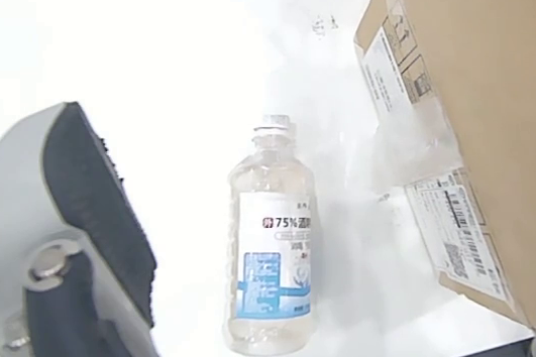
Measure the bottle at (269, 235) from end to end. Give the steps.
Physical span ≈ 18.6 cm
Endpoints: (269, 355), (271, 115)
Apparent span = √((271 − 269)² + (355 − 115)²) = 240 px
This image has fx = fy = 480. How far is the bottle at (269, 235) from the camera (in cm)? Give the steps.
Depth = focal length × physical span ÷ apparent span = 480 × 18.6 ÷ 240 = 37.2 cm
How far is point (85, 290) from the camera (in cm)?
8.1
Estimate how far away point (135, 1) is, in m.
0.43
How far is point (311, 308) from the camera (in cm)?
36.7
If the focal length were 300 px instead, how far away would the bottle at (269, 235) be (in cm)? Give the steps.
Depth = focal length × physical span ÷ apparent span = 300 × 18.6 ÷ 240 = 23.2 cm
